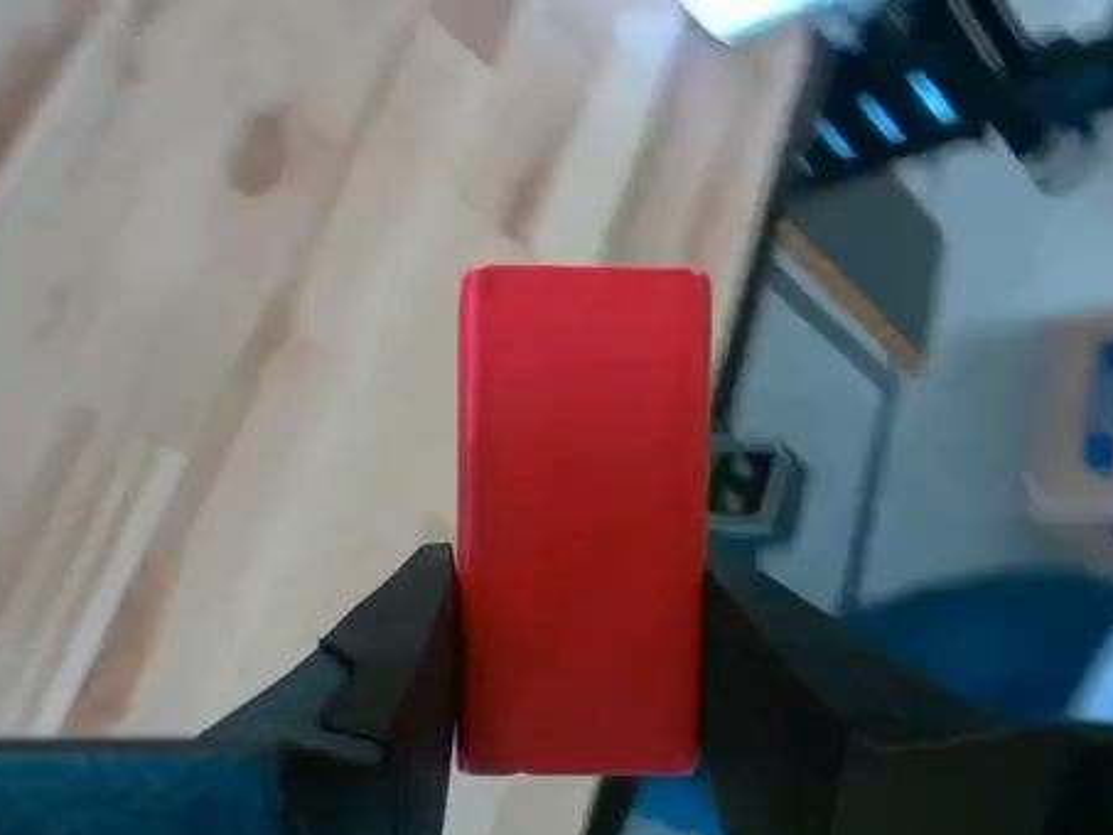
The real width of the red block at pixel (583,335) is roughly 2.9 centimetres.
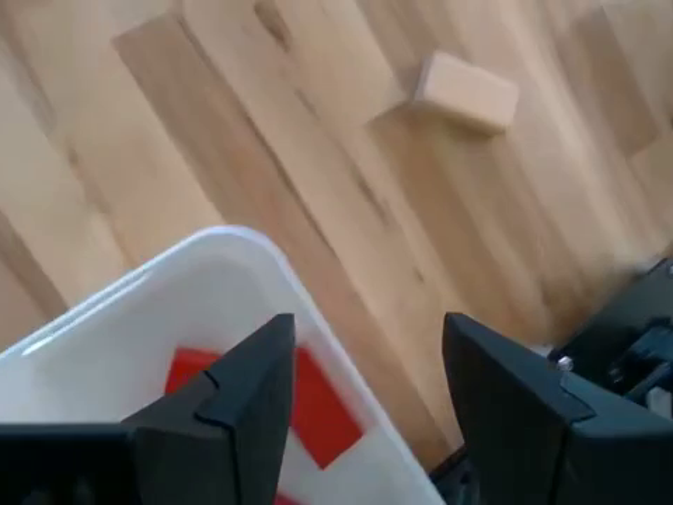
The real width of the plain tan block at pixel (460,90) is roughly 3.4 centimetres.
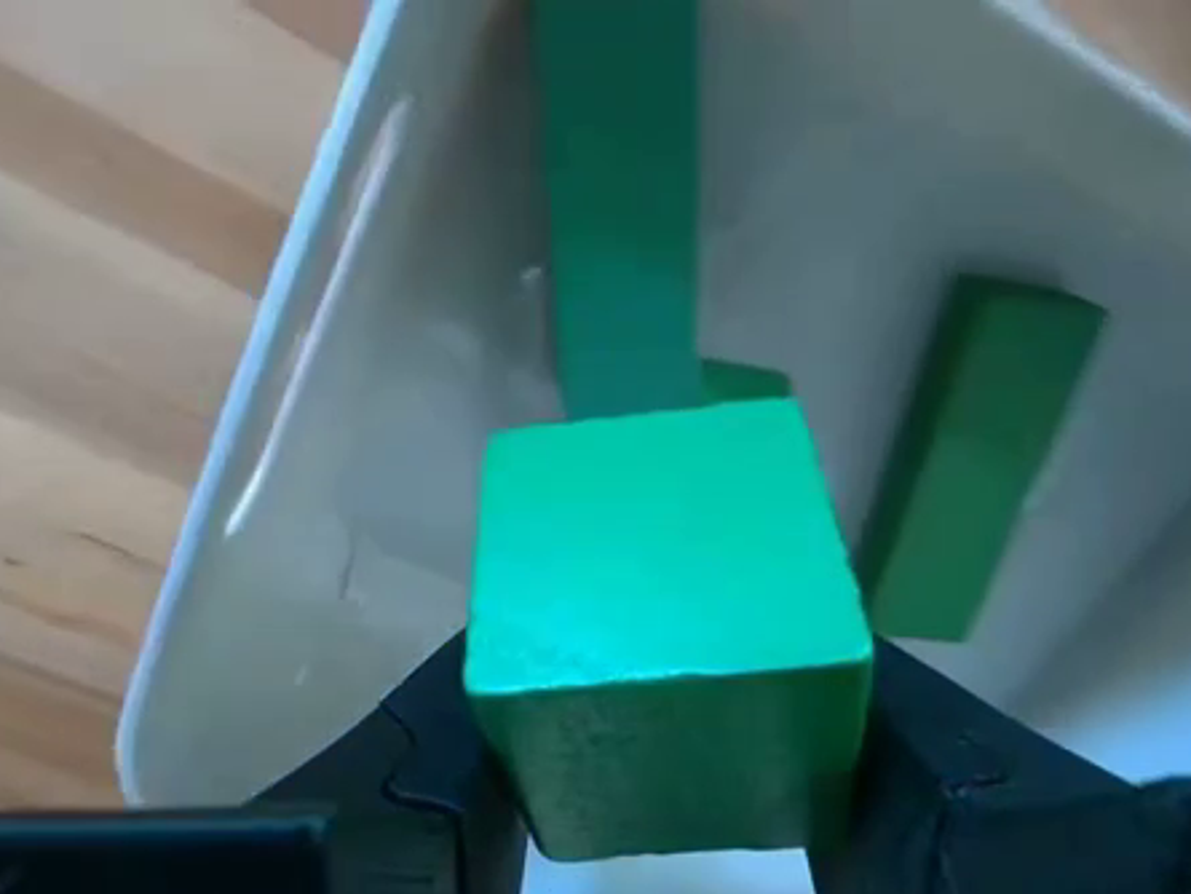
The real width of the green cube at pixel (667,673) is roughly 3.1 centimetres.
